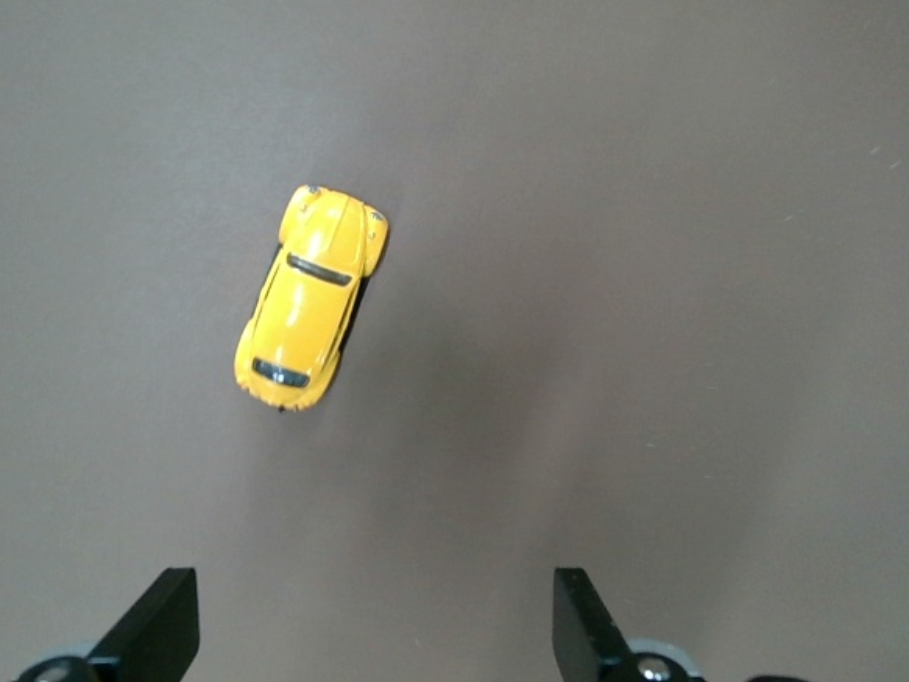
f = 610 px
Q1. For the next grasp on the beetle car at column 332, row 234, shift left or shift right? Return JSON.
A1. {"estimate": "left"}

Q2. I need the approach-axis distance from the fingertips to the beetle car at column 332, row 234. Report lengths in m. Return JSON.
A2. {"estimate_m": 0.115}

